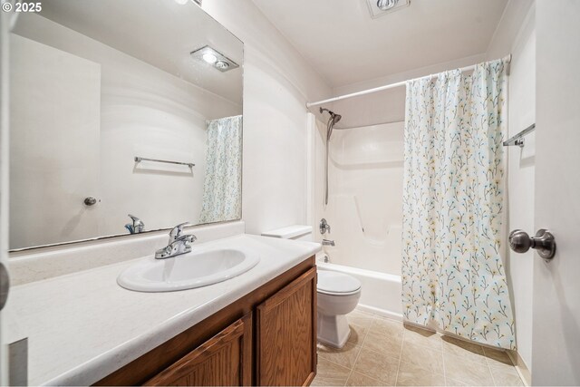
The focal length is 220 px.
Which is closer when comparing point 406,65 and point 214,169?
point 214,169

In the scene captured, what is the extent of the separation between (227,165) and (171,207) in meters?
0.43

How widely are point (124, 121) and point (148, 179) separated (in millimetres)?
258

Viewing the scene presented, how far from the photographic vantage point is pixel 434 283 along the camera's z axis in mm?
1733

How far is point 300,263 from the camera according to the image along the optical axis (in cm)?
107

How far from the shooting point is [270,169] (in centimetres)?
179

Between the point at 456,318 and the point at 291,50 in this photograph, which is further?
the point at 291,50

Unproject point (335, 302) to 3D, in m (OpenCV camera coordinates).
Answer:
(0.30, 0.71, 1.46)

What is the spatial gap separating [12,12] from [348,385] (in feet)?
5.68

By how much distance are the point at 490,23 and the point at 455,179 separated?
127 cm

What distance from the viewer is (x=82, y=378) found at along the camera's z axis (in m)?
0.38

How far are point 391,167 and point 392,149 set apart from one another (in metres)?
0.19

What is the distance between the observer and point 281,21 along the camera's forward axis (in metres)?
1.76

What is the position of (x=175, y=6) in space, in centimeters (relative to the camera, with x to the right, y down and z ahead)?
(-57, -94, 112)

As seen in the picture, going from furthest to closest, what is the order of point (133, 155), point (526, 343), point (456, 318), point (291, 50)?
point (291, 50) > point (456, 318) > point (526, 343) > point (133, 155)

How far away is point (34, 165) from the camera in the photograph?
72 cm

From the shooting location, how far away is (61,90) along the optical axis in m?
0.77

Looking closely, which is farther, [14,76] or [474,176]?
[474,176]

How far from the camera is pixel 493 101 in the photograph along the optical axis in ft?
5.20

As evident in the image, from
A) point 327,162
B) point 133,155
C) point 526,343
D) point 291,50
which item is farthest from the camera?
point 327,162

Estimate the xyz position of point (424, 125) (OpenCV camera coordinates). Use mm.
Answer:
(1085, -548, 1809)

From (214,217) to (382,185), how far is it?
6.38 feet

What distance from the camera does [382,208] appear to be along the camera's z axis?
254 centimetres
